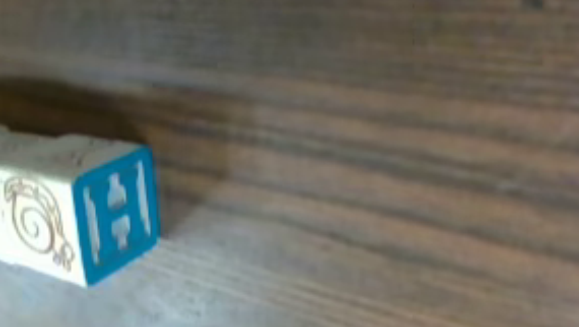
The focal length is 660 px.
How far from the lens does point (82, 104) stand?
0.612 ft

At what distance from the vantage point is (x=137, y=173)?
0.567 ft

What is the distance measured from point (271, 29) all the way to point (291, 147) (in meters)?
0.03

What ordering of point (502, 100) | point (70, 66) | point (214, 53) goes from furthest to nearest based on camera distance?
point (70, 66) > point (214, 53) > point (502, 100)

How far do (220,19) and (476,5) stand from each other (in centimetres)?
5.6

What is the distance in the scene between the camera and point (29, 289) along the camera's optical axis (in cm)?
22.9

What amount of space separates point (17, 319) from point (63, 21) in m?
0.12

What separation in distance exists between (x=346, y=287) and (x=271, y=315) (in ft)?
0.08

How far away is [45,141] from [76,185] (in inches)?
1.58

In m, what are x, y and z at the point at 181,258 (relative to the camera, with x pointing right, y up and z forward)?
(-0.031, -0.027, 0.185)

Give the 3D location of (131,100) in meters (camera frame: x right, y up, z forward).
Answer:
(-0.043, 0.017, 0.176)

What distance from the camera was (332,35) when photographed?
0.14m

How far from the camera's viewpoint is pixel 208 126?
0.17 m

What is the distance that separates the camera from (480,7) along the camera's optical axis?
128mm

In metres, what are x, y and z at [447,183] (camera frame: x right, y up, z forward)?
(0.031, -0.004, 0.142)

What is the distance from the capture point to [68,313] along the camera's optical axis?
221 millimetres

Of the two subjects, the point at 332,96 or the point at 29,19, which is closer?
the point at 332,96

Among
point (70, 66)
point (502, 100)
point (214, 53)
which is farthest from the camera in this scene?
point (70, 66)

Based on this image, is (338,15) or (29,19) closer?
(338,15)

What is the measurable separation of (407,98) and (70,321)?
14.6cm

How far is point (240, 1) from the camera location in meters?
0.15

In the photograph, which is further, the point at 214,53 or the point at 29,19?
the point at 29,19

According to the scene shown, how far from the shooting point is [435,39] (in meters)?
0.13
